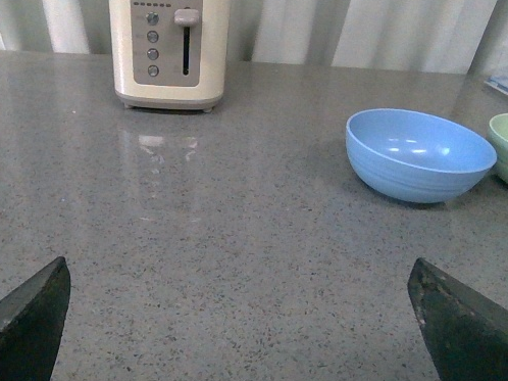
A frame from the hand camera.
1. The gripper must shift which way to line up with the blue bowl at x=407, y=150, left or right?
right
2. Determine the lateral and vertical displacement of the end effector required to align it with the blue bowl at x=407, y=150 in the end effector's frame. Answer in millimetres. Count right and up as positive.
220, -116
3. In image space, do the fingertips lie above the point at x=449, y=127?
no
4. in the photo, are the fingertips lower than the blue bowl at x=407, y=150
yes
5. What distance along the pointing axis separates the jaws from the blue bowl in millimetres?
322
